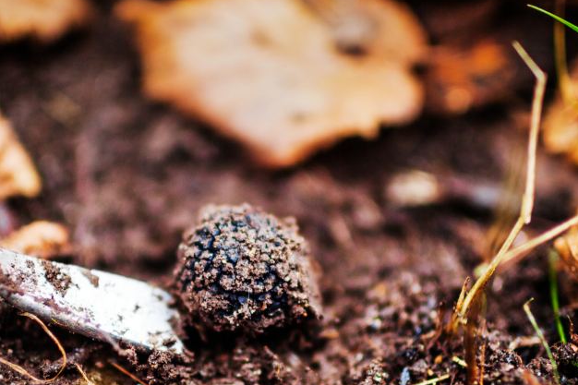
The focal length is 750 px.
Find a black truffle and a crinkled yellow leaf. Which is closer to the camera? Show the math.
Black truffle: pixel (245, 272), depth: about 15.4 cm
Crinkled yellow leaf: pixel (281, 56), depth: about 21.0 cm
Comparison: 15.4 < 21.0
Closer: black truffle
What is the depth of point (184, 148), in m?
0.202
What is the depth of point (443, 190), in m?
0.197
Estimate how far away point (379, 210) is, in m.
0.196
